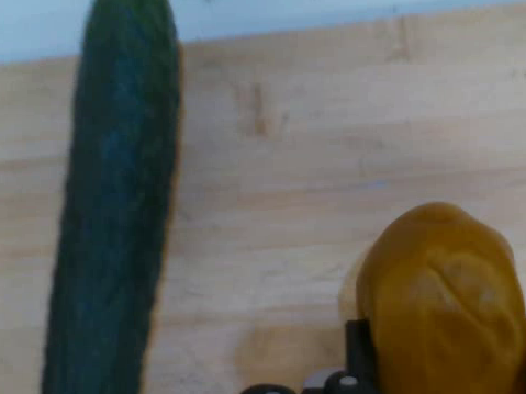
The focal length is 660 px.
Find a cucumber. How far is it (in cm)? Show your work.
Position in the image: (105, 254)
Endpoints: (60, 237), (163, 249)
Size in pixels = √((163 − 60)² + (249 − 237)²) = 104 px
Actual size ≈ 3.9 cm
Distance = focal length × actual size ÷ size in pixels = 660 × 3.9 ÷ 104 = 24.8 cm
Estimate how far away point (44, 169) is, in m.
0.29
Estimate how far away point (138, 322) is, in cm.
25.8
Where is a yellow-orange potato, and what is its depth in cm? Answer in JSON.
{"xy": [444, 319], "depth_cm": 16.0}
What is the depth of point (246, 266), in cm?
28.1
